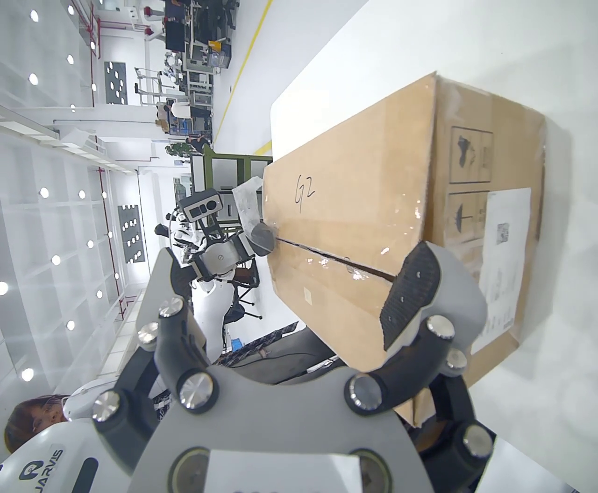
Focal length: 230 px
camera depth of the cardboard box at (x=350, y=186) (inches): 7.4
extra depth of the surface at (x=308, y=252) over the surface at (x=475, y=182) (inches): 5.5
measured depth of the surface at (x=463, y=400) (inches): 2.5
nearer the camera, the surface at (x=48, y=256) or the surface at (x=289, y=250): surface at (x=289, y=250)
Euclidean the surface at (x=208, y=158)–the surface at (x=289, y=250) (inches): 63.6
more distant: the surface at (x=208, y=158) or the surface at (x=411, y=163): surface at (x=208, y=158)
